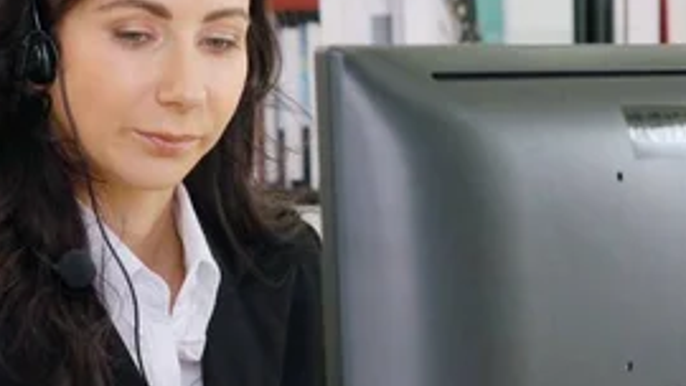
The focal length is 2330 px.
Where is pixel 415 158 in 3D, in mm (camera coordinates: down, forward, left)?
(-20, 1339, -41)

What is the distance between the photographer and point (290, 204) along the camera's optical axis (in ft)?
6.94

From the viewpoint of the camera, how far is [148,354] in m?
1.87

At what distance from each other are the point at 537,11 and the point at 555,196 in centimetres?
397

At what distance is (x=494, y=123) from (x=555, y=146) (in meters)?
0.04

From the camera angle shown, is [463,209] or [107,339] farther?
[107,339]

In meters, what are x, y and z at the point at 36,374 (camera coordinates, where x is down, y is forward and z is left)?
(0.14, 1.77, 0.23)

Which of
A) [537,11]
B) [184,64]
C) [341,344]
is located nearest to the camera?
[341,344]

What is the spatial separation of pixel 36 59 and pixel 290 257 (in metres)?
0.31

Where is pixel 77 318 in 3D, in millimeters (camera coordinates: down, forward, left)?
(97, 1801, 205)

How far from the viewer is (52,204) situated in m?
1.85

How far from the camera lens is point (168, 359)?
1.89 metres

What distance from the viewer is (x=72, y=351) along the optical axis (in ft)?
5.83

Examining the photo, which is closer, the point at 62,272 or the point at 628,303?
the point at 628,303

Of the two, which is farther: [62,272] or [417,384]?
[62,272]

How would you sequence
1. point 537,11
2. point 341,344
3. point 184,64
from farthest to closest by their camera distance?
point 537,11 → point 184,64 → point 341,344

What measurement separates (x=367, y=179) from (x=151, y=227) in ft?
2.04

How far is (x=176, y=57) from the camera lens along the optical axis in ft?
5.81

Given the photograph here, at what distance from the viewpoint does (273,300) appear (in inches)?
77.5

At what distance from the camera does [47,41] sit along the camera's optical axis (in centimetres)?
183

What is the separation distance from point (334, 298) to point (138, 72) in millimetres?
500

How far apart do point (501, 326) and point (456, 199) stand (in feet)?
0.26

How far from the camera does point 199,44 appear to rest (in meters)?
1.79
